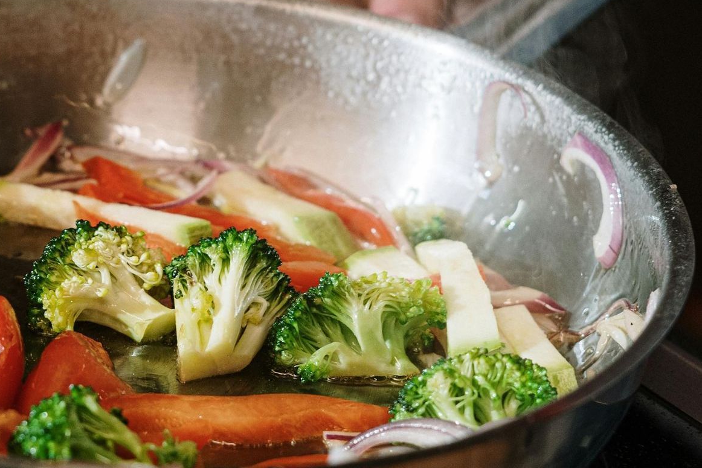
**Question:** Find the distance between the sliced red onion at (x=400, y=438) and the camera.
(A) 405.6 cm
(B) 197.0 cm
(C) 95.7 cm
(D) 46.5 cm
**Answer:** D

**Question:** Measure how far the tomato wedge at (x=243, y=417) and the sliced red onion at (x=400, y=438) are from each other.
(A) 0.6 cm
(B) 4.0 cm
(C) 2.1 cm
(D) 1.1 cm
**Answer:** B

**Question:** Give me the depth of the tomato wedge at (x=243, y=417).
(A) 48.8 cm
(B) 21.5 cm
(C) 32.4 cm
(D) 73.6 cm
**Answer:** A

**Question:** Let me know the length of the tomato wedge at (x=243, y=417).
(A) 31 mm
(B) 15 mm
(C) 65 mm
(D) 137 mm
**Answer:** C

